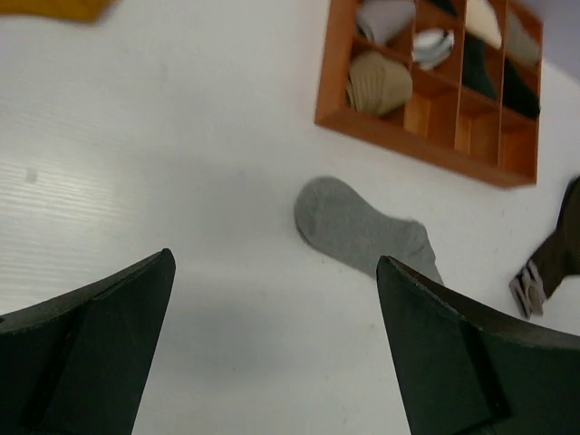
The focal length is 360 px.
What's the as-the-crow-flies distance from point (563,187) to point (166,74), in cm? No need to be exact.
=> around 67 cm
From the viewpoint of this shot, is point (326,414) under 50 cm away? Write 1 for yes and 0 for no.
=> 1
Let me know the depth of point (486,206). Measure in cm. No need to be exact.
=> around 52 cm
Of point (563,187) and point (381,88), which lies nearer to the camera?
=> point (381,88)
